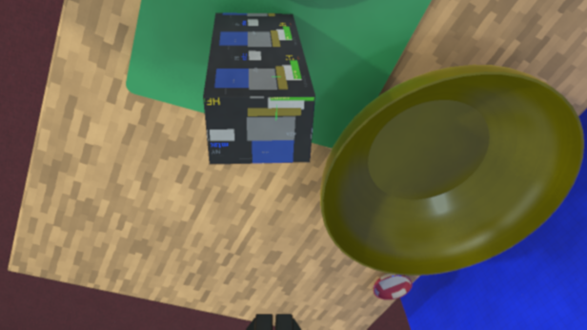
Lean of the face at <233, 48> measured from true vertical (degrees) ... 0°
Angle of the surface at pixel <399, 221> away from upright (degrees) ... 59°
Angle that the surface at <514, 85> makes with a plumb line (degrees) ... 48°
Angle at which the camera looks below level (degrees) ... 52°
